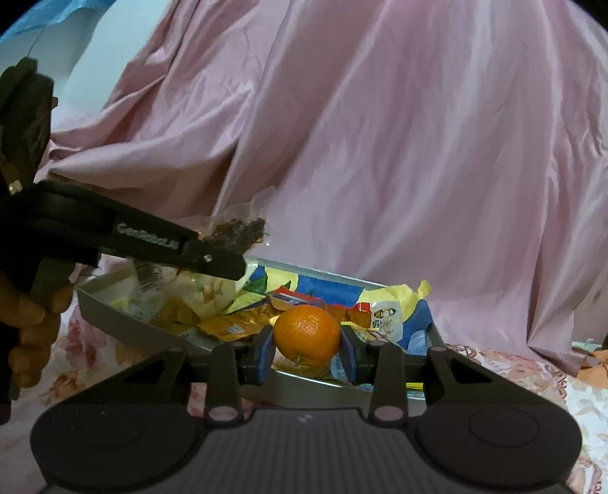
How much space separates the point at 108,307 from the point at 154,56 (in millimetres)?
437

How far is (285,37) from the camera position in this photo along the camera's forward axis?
1.029 ft

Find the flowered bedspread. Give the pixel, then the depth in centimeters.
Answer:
(532,379), 21.8 centimeters

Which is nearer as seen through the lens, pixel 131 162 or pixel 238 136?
pixel 131 162

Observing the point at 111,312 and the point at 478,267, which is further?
the point at 478,267

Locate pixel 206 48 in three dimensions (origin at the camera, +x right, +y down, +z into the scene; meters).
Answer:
(-0.187, -0.403, 0.384)

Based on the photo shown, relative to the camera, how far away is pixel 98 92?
64.6 cm

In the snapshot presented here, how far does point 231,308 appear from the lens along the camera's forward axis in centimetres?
31.1

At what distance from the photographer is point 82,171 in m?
0.267

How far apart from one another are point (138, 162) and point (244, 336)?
10.25 inches

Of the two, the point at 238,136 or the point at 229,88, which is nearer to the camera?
the point at 238,136

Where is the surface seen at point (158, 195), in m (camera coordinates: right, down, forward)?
(-0.216, -0.099, 0.360)

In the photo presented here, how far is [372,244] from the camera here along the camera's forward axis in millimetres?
432

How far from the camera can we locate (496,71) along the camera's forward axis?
0.292 m

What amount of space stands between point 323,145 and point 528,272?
465 mm

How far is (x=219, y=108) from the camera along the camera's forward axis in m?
0.362

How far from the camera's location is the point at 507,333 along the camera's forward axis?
1.361ft

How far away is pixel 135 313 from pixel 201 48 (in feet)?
1.564
